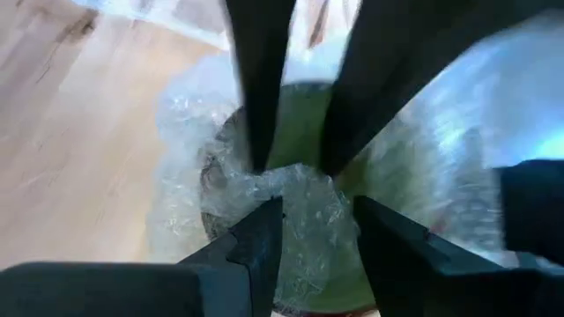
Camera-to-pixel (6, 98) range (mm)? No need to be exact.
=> About 168mm
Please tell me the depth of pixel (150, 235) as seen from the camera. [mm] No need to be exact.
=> About 166mm
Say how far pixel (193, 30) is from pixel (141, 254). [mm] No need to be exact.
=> About 161mm
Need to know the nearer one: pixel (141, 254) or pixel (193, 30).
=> Pixel (141, 254)
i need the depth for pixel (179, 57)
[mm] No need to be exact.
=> About 204mm
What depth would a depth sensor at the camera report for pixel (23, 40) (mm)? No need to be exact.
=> About 180mm
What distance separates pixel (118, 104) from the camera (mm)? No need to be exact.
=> About 184mm
